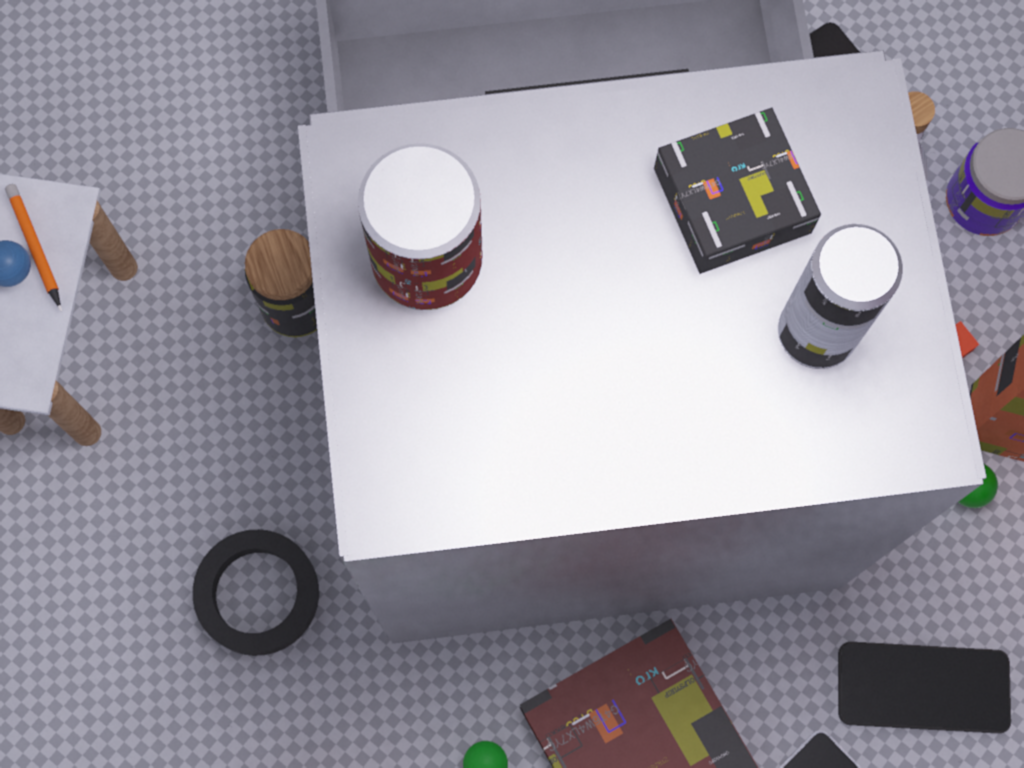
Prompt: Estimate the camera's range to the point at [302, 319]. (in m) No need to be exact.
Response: 1.5

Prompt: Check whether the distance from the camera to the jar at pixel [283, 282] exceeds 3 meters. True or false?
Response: False

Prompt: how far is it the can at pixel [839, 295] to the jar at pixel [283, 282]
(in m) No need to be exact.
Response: 0.6

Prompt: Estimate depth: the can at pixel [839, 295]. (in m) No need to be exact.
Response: 1.0

